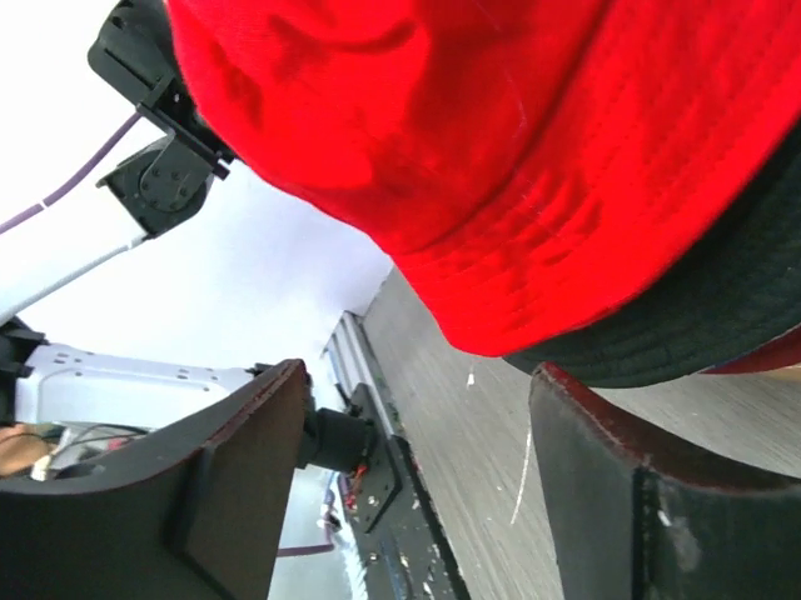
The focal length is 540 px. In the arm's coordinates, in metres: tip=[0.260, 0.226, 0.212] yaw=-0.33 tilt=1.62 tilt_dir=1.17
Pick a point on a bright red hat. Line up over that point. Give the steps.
Bright red hat: pixel (532, 136)
Where the gripper would land: (784, 537)
Gap right in the picture ≈ 0.061 m (measured parallel to the ground, though from here the point appears left of the landing spot)
Gap up in the picture ≈ 0.032 m
Picture right, in the arm's axes = (cos(yaw), sin(yaw)) = (cos(-0.33), sin(-0.33)) = (0.946, -0.324)
Picture up, in the arm's axes = (-sin(yaw), cos(yaw)) = (0.324, 0.946)
Move = gap right × picture right + gap up × picture up = 0.061 × (0.946, -0.324) + 0.032 × (0.324, 0.946) = (0.068, 0.011) m
Target = tip + move = (0.260, 0.226) + (0.068, 0.011) = (0.328, 0.237) m
Distance to move = √(0.068² + 0.011²) = 0.069 m
Lined up before moving (within 0.02 m)? 0.069 ≥ 0.02, so no
